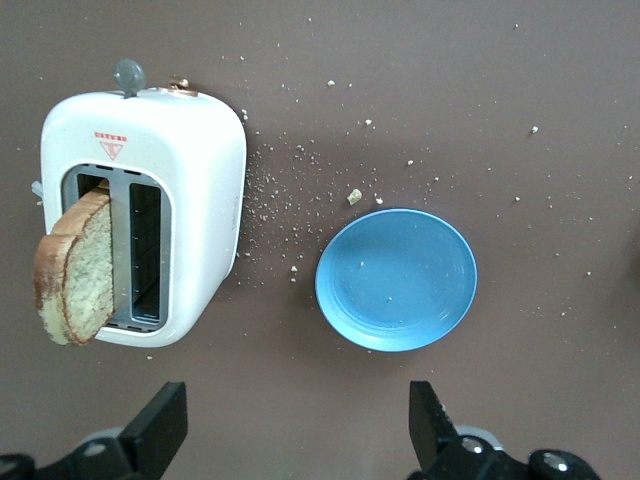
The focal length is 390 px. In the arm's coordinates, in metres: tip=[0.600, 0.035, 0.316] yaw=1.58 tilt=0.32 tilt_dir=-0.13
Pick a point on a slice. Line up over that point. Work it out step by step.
Slice: at (74, 264)
Going straight down, the gripper lands at: (326, 188)
Gap right in the image ≈ -0.169 m
Gap up in the image ≈ 0.006 m, ignoring height (the point only appears below the landing spot because of the viewpoint)
Image right, in the arm's axes = (cos(yaw), sin(yaw)) = (cos(1.58), sin(1.58)) = (-0.009, 1.000)
Image up, in the arm's axes = (-sin(yaw), cos(yaw)) = (-1.000, -0.009)
Move = gap right × image right + gap up × image up = -0.169 × (-0.009, 1.000) + 0.006 × (-1.000, -0.009) = (-0.004, -0.169) m
New position = tip + move = (0.600, 0.035) + (-0.004, -0.169) = (0.596, -0.134) m
Length of the move = √((-0.004)² + (-0.169)²) = 0.169 m
Lined up before moving (within 0.02 m)? 0.169 ≥ 0.02, so no
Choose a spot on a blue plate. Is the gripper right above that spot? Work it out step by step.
Blue plate: at (396, 275)
Going straight down, the gripper lands at: (326, 188)
Gap right in the image ≈ 0.088 m
Gap up in the image ≈ -0.112 m
Image right, in the arm's axes = (cos(yaw), sin(yaw)) = (cos(1.58), sin(1.58)) = (-0.009, 1.000)
Image up, in the arm's axes = (-sin(yaw), cos(yaw)) = (-1.000, -0.009)
Move = gap right × image right + gap up × image up = 0.088 × (-0.009, 1.000) + (-0.112) × (-1.000, -0.009) = (0.111, 0.089) m
New position = tip + move = (0.600, 0.035) + (0.111, 0.089) = (0.711, 0.124) m
Length of the move = √(0.111² + 0.089²) = 0.142 m
Lined up (within 0.02 m)? 0.142 ≥ 0.02, so no
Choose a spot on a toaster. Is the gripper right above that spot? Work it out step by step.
Toaster: at (167, 145)
Going straight down, the gripper lands at: (326, 188)
Gap right in the image ≈ -0.110 m
Gap up in the image ≈ 0.078 m
Image right, in the arm's axes = (cos(yaw), sin(yaw)) = (cos(1.58), sin(1.58)) = (-0.009, 1.000)
Image up, in the arm's axes = (-sin(yaw), cos(yaw)) = (-1.000, -0.009)
Move = gap right × image right + gap up × image up = -0.110 × (-0.009, 1.000) + 0.078 × (-1.000, -0.009) = (-0.077, -0.111) m
New position = tip + move = (0.600, 0.035) + (-0.077, -0.111) = (0.523, -0.076) m
Length of the move = √((-0.077)² + (-0.111)²) = 0.135 m
Lined up (within 0.02 m)? 0.135 ≥ 0.02, so no
